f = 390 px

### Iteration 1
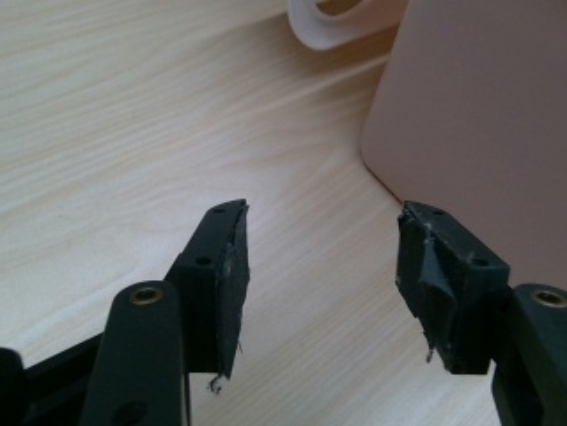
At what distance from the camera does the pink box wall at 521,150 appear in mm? 144 mm.
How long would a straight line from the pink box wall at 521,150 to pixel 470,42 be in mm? 45 mm.
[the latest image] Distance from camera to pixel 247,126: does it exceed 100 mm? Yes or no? Yes.
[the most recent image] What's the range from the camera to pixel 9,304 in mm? 165 mm.

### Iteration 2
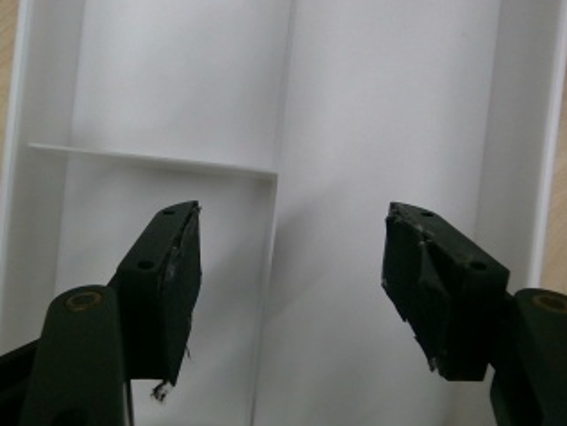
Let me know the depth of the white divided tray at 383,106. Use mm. 152 mm.
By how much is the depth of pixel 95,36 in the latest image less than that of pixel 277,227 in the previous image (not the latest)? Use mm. 60 mm.
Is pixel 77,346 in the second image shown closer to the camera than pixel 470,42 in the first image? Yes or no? Yes.
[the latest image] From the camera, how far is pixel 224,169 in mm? 140 mm.
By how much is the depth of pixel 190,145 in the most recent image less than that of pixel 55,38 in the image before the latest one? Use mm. 110 mm.
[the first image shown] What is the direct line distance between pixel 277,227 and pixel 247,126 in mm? 70 mm.
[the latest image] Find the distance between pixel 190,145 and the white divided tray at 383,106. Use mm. 75 mm.
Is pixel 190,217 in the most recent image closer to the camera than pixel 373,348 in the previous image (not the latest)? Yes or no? Yes.
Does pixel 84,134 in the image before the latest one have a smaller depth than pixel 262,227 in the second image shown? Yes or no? No.
